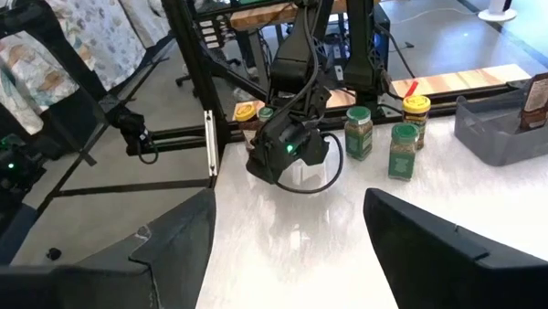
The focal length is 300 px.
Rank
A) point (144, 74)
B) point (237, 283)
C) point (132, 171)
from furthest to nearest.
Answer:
point (144, 74) → point (132, 171) → point (237, 283)

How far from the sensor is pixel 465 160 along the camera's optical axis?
58.0cm

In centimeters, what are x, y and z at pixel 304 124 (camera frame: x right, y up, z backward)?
(4.5, 4.4, -44.3)

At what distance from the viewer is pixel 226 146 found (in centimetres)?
76.4

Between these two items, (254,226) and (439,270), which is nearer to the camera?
(439,270)

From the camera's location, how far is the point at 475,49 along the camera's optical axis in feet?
8.567

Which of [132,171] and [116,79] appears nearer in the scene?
[132,171]

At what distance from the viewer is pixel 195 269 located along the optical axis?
0.082 metres

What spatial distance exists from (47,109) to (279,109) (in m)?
2.549

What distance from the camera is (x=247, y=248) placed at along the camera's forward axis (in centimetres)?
52.6

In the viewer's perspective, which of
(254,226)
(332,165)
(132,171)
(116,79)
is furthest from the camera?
(116,79)

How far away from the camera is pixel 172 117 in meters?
2.748

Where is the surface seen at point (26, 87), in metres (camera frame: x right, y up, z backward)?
(-1.755, 0.476, -2.061)

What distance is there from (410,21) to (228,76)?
3.389 metres

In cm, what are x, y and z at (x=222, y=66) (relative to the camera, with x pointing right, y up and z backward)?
(-11.2, 19.0, -64.0)

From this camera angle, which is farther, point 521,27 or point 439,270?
point 521,27

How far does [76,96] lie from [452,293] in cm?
308.5

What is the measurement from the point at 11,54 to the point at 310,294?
8.353 feet

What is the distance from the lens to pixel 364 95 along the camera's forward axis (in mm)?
687

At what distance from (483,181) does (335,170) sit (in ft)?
0.866

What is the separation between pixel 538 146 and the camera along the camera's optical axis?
0.533 m

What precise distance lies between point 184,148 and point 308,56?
1.668 feet

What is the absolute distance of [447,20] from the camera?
315.3cm
